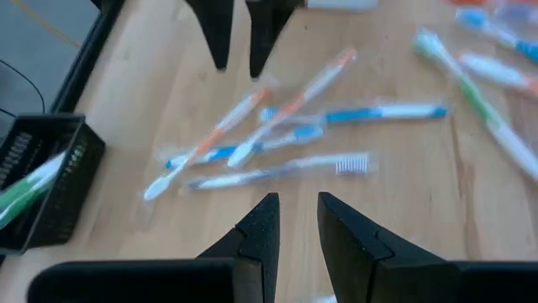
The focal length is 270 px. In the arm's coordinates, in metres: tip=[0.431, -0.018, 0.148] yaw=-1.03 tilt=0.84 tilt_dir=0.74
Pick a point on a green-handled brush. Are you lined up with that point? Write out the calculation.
Green-handled brush: at (23, 193)
Spot straight below the gripper: (319, 250)
Error right in the picture ≈ -0.322 m
Error up in the picture ≈ 0.064 m
Picture right, in the arm's axes = (cos(yaw), sin(yaw)) = (cos(-1.03), sin(-1.03)) = (0.515, -0.857)
Picture up, in the arm's axes = (-sin(yaw), cos(yaw)) = (0.857, 0.515)
Move = error right × picture right + error up × picture up = -0.322 × (0.515, -0.857) + 0.064 × (0.857, 0.515) = (-0.111, 0.309) m
Target = tip + move = (0.431, -0.018) + (-0.111, 0.309) = (0.320, 0.291) m
Length of the move = √((-0.111)² + 0.309²) = 0.328 m
Lined up (within 0.02 m)? 0.328 ≥ 0.02, so no
